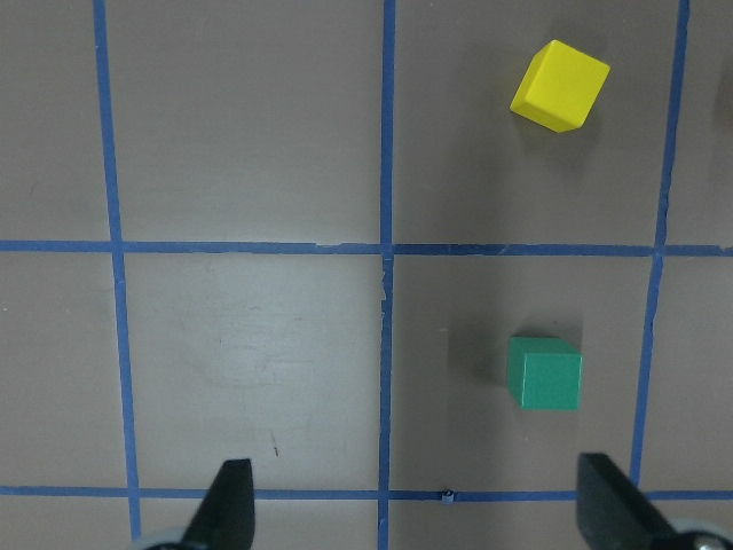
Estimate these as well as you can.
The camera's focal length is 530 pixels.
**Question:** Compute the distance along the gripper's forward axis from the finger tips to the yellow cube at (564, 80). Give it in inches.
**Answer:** 10 inches

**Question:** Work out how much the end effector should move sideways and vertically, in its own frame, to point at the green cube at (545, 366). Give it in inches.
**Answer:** right 5 inches; down 2 inches

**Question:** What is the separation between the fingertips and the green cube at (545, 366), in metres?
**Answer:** 0.31 metres

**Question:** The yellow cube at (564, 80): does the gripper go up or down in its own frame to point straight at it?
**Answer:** up

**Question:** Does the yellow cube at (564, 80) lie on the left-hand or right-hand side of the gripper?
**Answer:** right

